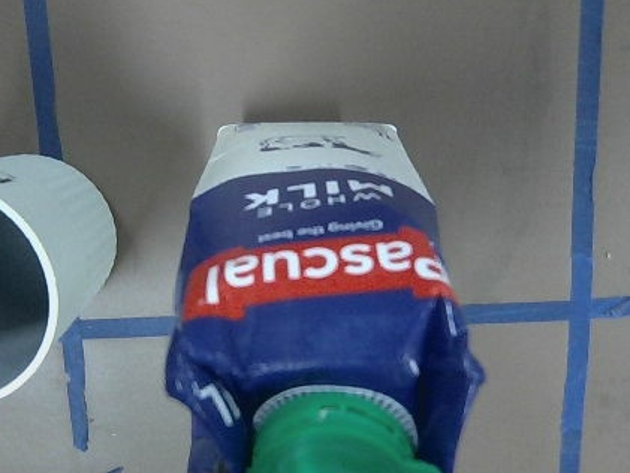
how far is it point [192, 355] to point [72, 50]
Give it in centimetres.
22.4
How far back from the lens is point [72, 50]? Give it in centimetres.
30.4
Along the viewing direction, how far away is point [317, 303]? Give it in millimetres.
129
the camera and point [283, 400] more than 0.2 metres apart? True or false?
false
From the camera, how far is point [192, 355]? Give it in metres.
0.124
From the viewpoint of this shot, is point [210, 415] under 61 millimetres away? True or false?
false
